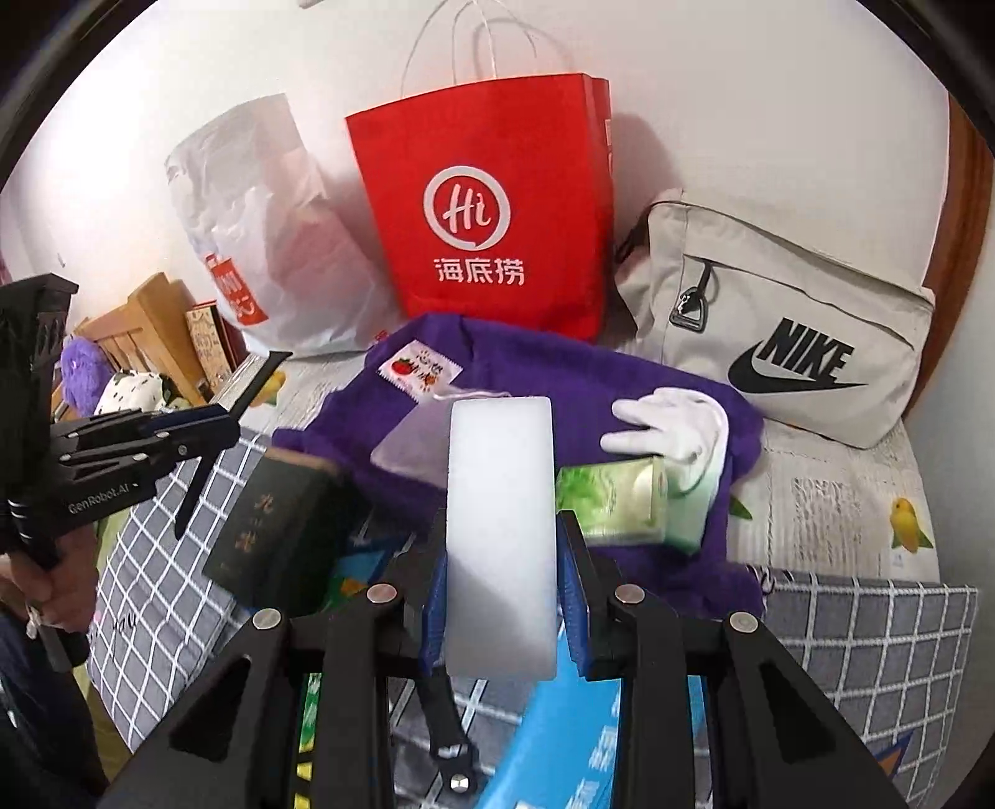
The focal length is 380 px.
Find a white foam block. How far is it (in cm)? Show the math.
Location: (502, 476)
Endpoints: (446, 537), (555, 539)
Size in pixels = sqrt((555 - 446)**2 + (539 - 537)**2) = 109 px
Actual size ~ 2.7 cm
Distance from the camera = focal length * actual size / size in pixels = 380 * 2.7 / 109 = 9.4 cm
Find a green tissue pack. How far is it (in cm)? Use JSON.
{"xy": [616, 501], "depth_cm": 23.0}
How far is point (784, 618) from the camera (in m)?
0.183
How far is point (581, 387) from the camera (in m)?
0.345
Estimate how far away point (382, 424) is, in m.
0.338
